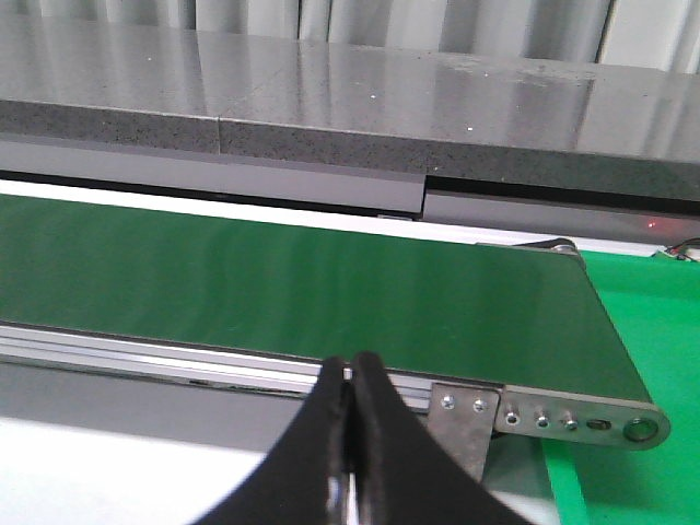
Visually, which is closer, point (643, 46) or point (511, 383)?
point (511, 383)

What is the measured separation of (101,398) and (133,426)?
33mm

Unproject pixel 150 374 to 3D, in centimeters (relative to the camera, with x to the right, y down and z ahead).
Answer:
(-10.7, 6.8, 29.5)

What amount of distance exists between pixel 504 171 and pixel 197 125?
317 millimetres

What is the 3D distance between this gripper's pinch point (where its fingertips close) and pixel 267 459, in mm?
44

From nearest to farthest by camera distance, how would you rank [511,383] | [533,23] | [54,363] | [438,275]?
1. [511,383]
2. [54,363]
3. [438,275]
4. [533,23]

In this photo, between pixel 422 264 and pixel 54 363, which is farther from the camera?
pixel 422 264

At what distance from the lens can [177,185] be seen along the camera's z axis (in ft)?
1.99

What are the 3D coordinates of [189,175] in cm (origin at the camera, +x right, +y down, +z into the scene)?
(-17.3, -8.2, 59.7)

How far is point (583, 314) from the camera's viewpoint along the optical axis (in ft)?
1.08

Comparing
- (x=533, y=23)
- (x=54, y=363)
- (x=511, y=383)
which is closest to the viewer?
(x=511, y=383)

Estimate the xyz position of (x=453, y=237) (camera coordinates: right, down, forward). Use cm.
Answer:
(11.2, -1.3, 56.5)

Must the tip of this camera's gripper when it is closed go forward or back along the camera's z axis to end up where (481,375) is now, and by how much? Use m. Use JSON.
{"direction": "forward", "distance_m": 0.157}

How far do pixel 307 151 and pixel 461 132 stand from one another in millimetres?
162

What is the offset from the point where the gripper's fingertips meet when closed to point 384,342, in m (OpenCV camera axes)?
(0.018, 0.019, 0.176)

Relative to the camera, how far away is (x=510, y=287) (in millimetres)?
352

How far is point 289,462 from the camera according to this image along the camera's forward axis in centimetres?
7.4

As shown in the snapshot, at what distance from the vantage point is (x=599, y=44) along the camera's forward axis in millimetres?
1077

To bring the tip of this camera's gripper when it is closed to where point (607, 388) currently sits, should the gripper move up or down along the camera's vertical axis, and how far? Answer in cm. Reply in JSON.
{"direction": "down", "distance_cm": 3.7}

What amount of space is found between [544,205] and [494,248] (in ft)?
0.72

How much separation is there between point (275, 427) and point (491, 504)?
0.28 m

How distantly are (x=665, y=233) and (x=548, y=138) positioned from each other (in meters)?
0.16

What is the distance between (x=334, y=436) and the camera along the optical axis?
0.08 metres

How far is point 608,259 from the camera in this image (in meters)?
0.48

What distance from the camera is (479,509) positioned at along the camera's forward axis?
0.06 m

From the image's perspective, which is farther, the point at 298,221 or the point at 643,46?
the point at 643,46

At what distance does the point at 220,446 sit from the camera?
0.31 meters
